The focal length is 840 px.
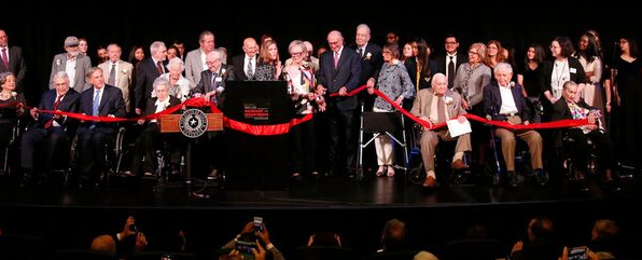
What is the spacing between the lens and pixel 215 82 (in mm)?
9658

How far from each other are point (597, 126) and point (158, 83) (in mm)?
4752

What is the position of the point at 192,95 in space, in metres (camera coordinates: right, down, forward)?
(-1.45, -0.39, 9.40)

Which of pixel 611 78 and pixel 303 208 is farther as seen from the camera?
pixel 611 78

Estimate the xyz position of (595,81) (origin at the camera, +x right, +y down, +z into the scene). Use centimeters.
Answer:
(335, -59, 1048)

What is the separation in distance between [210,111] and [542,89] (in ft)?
12.9

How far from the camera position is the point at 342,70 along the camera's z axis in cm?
1004

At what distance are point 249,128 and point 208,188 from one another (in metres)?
1.03

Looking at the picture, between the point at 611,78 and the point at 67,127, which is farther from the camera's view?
the point at 611,78

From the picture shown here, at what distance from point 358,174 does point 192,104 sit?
223 cm

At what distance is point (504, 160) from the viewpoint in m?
9.16

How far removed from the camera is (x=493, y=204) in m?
7.67

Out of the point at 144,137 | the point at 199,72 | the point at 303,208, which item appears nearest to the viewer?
the point at 303,208

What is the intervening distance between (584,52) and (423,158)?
3.11m

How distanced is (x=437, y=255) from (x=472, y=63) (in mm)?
4846

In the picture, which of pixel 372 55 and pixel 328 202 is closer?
pixel 328 202

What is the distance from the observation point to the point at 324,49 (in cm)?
1146

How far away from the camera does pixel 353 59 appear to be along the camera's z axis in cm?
1006

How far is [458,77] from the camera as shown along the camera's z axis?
1030 cm

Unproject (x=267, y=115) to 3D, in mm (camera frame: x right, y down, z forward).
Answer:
(-515, -135, 8102)

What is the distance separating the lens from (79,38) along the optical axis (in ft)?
40.5

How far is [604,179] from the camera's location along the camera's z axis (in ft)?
29.3

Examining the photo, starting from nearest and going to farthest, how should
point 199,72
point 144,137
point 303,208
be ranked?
point 303,208
point 144,137
point 199,72
